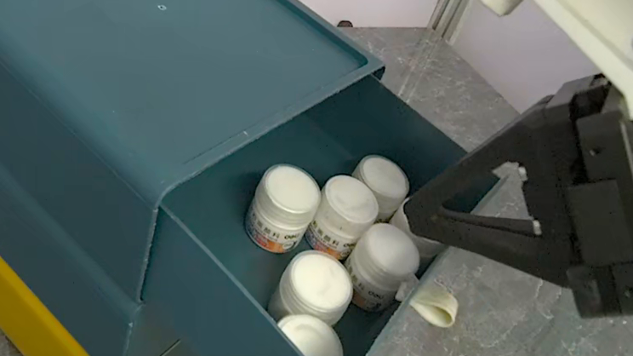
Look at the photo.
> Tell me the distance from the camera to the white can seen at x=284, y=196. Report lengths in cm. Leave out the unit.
30.5
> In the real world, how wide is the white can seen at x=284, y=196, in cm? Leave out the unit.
3.3
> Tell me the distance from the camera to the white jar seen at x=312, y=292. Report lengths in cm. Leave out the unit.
27.5
